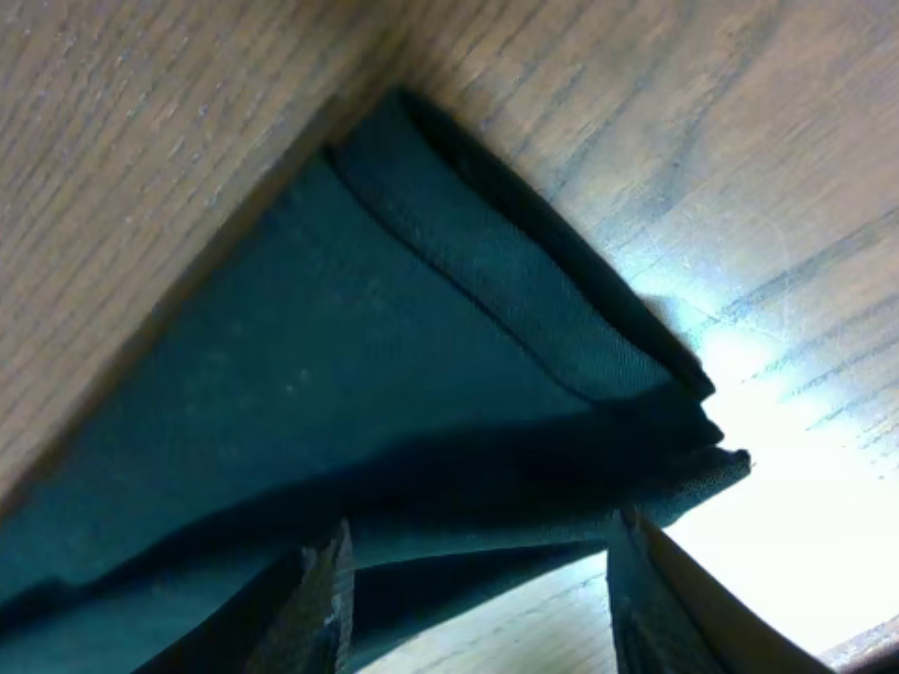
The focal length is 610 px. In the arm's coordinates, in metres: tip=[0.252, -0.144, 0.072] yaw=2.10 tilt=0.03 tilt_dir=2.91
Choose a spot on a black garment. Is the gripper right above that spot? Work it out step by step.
Black garment: pixel (412, 377)
Where the gripper would land: (471, 345)
Error right in the image ≈ -0.016 m
Error up in the image ≈ -0.010 m
Image right, in the arm's axes = (cos(yaw), sin(yaw)) = (cos(2.10), sin(2.10)) = (-0.505, 0.863)
Image up, in the arm's axes = (-sin(yaw), cos(yaw)) = (-0.863, -0.505)
Move = error right × image right + error up × image up = -0.016 × (-0.505, 0.863) + (-0.010) × (-0.863, -0.505) = (0.017, -0.009) m
Target = tip + move = (0.252, -0.144) + (0.017, -0.009) = (0.269, -0.153) m
Length of the move = √(0.017² + (-0.009)²) = 0.019 m
Lined up (within 0.02 m)? 0.019 < 0.02, so yes
